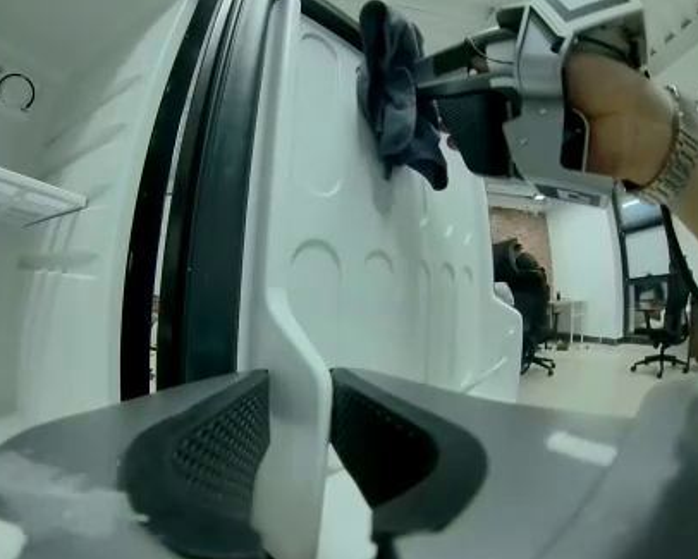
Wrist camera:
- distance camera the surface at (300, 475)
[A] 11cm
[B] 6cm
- A
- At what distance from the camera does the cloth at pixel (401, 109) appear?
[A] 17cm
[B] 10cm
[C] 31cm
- A
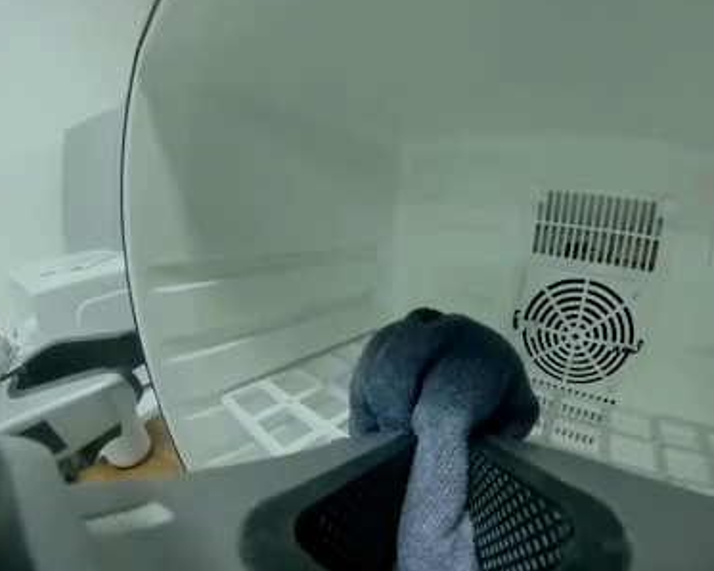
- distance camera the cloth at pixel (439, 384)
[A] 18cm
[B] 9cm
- B
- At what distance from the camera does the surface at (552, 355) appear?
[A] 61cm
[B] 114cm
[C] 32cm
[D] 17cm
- D
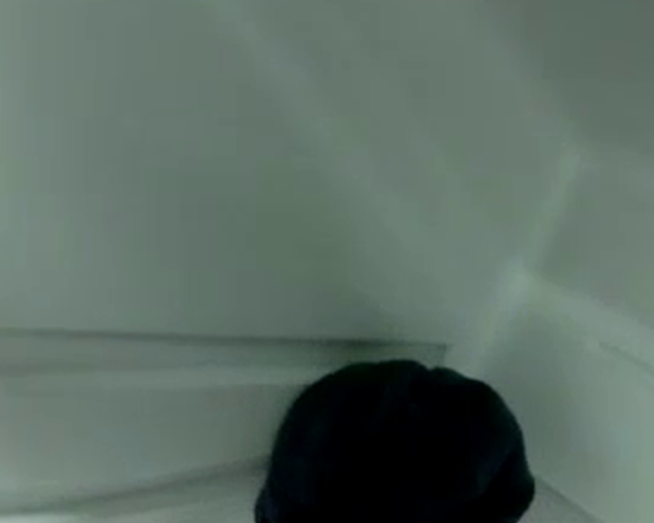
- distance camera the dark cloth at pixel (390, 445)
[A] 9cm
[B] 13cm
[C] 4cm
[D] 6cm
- A
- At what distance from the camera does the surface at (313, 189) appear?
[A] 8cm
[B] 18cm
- A
